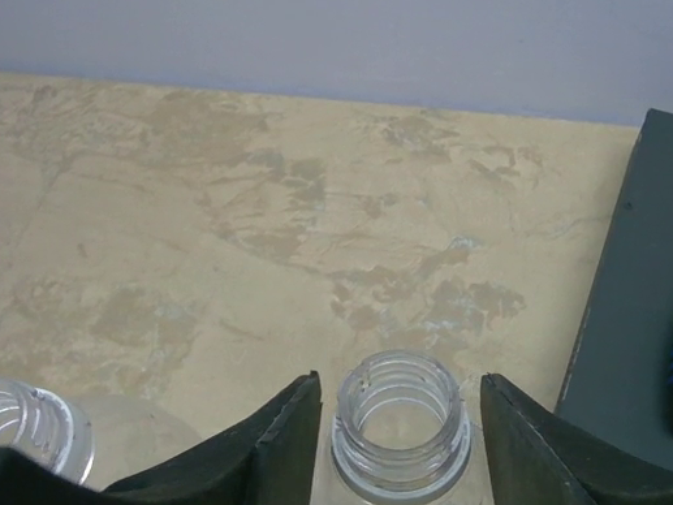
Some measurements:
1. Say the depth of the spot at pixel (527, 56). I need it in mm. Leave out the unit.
422
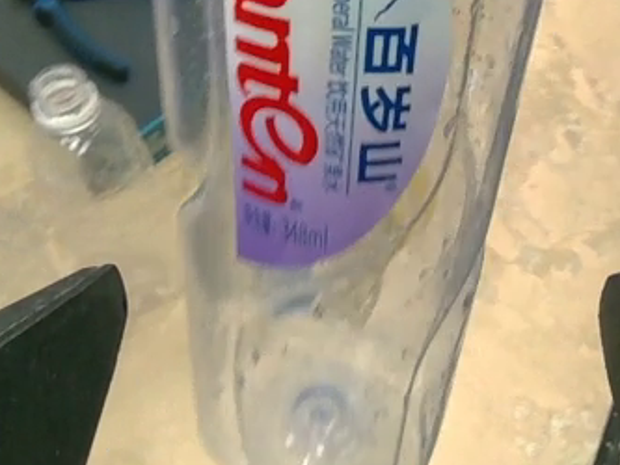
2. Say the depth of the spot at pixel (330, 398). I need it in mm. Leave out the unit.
142
